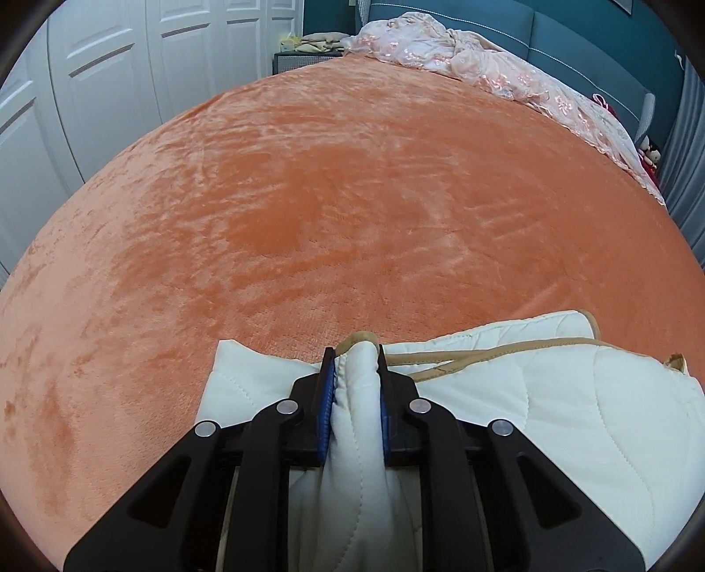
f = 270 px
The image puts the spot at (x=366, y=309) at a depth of 13.9 cm.
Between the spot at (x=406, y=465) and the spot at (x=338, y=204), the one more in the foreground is the spot at (x=406, y=465).
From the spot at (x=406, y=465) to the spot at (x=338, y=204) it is 16.6 cm.
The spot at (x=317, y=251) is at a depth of 15.8 cm.
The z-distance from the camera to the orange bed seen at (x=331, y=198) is 19.0 cm.
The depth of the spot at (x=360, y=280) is 15.0 cm.
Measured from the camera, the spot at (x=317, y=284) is 14.5 cm away.
